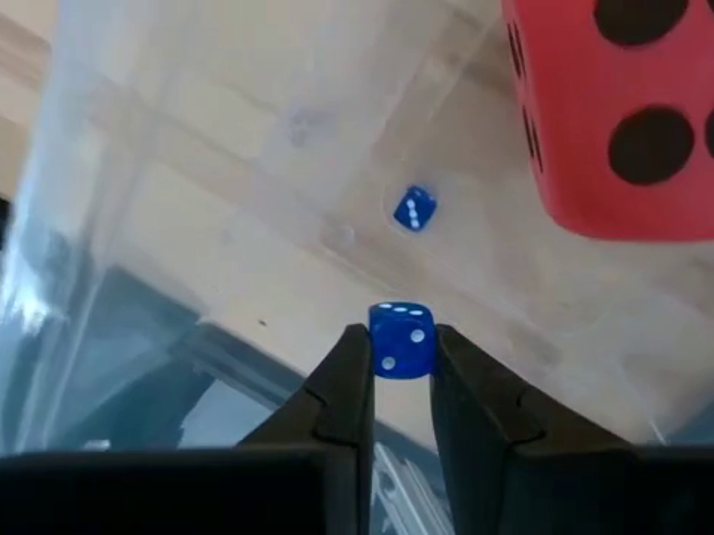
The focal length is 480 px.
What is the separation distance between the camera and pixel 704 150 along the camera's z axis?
102 millimetres

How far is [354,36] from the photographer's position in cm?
18.4

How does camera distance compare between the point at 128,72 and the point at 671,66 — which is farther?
the point at 128,72

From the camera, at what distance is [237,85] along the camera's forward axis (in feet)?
0.665

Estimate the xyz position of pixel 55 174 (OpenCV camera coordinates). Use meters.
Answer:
(-0.151, -0.047, 0.242)

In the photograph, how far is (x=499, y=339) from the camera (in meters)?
0.225

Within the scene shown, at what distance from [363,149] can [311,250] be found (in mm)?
54

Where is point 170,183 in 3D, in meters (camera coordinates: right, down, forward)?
(-0.089, -0.040, 0.230)

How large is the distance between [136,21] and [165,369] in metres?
0.180

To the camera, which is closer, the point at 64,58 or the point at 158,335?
the point at 64,58

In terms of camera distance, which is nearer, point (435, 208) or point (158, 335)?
point (435, 208)

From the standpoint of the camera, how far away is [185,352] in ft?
0.891

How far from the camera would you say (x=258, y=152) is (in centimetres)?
21.3

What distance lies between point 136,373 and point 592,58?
278 millimetres

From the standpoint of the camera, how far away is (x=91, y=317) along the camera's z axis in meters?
0.276

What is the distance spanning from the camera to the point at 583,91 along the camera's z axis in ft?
0.341

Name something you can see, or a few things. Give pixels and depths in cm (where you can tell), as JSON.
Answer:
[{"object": "small blue die", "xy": [402, 318], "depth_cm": 9.9}, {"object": "red die", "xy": [674, 110], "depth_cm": 10.0}, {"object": "clear container", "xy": [110, 223]}]

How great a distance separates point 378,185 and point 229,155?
0.068 m
